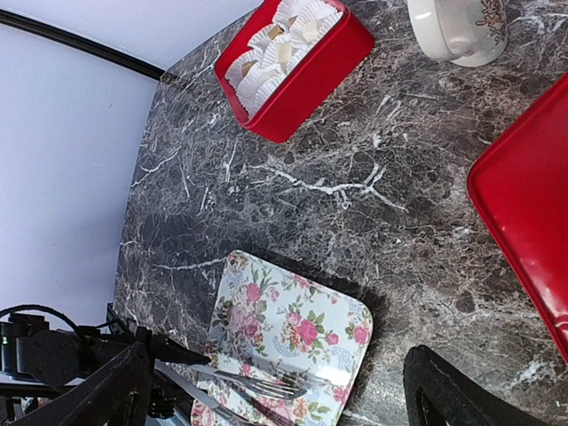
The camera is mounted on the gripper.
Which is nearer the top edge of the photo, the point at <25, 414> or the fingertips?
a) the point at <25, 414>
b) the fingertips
b) the fingertips
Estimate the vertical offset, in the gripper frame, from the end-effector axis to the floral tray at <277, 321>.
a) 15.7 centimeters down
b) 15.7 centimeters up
a) 15.7 centimeters down
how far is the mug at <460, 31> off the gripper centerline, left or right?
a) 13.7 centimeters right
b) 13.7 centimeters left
a) 13.7 centimeters right
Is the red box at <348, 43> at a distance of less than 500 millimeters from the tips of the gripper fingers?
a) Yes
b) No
a) Yes
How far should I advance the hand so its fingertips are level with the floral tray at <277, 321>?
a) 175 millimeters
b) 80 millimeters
a) 175 millimeters
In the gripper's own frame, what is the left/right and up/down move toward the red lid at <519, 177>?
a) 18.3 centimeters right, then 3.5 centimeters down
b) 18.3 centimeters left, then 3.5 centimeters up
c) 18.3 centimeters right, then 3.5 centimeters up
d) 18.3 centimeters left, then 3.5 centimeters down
c) 18.3 centimeters right, then 3.5 centimeters up
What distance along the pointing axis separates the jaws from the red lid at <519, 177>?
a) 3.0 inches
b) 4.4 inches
b) 4.4 inches
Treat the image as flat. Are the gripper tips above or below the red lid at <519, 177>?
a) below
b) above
a) below
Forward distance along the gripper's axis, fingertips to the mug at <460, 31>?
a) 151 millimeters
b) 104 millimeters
a) 151 millimeters
